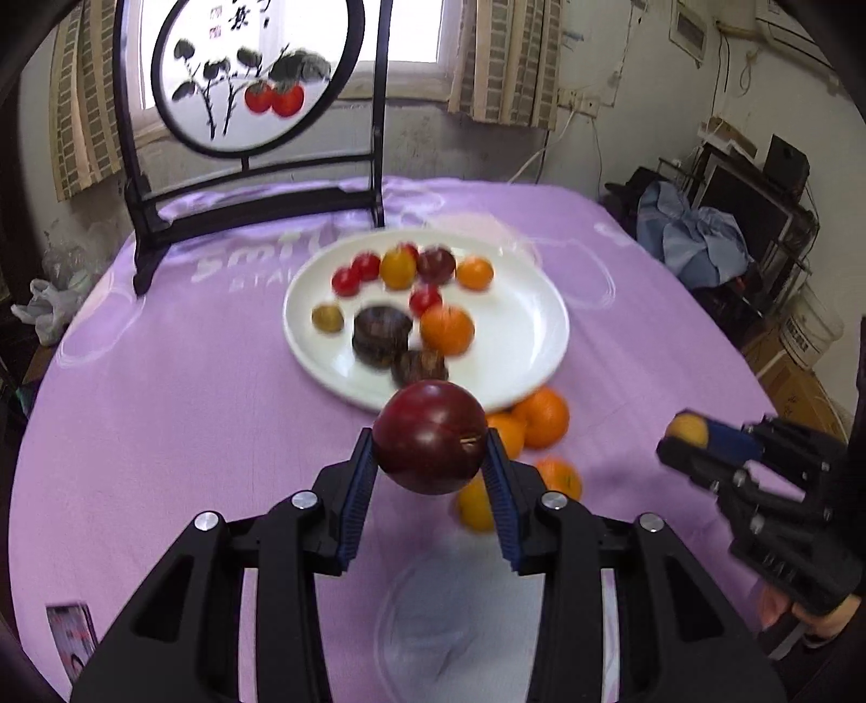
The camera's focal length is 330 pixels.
Query: Now determine: the purple tablecloth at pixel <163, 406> or the round dark-red plum, which is farther from the camera? Return JSON.
Result: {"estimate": "purple tablecloth"}
Query: the round dark-red plum, width
Answer in cm. Return JSON.
Result: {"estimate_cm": 3.7}
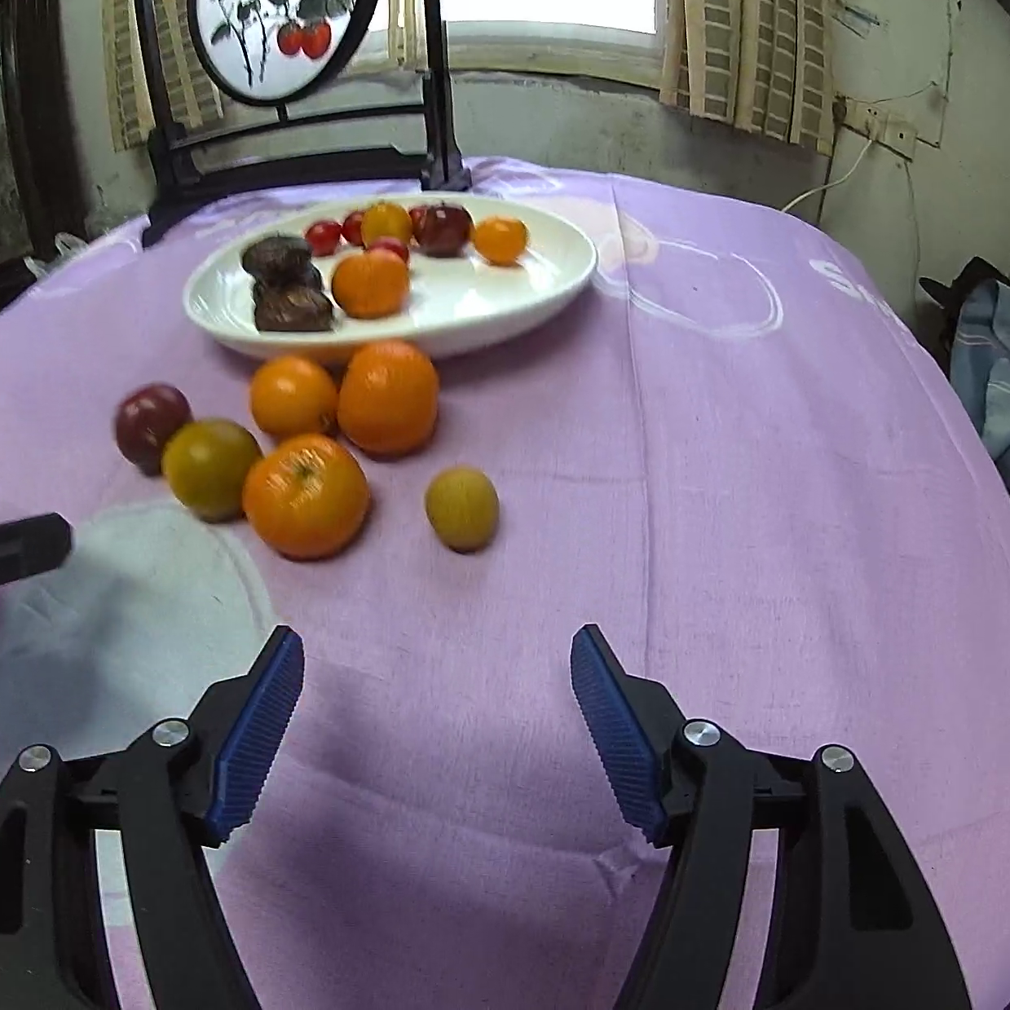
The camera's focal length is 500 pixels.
Query: Now determine: the small orange fruit at pixel <500, 240> or the dark red plum, which is farther from the camera? Return JSON.
Result: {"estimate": "small orange fruit"}
Query: the small yellow fruit at pixel <462, 507>, width
Answer in cm. Return JSON.
Result: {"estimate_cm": 2.4}
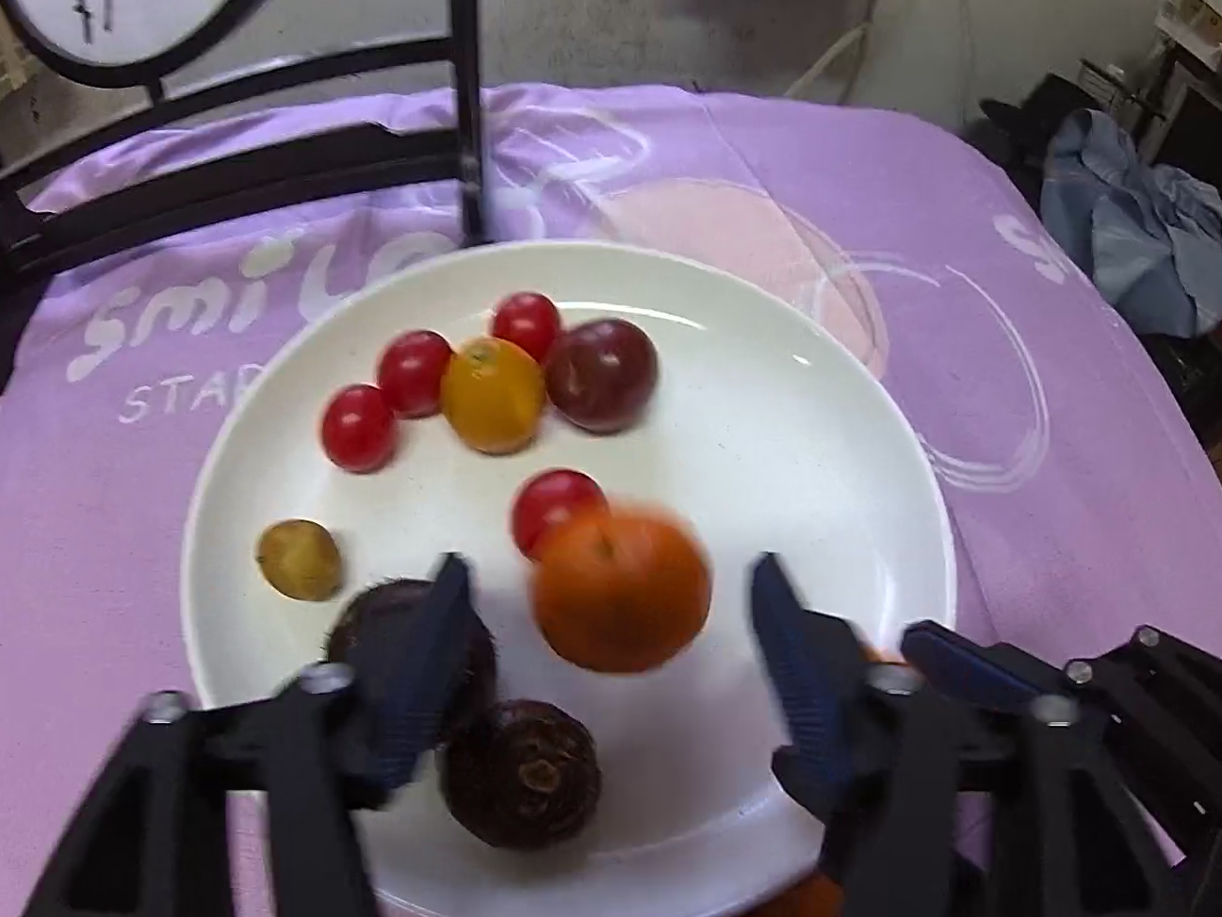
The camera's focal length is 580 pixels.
Query: the yellow tomato, width
Answer in cm. Return JSON.
Result: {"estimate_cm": 3.7}
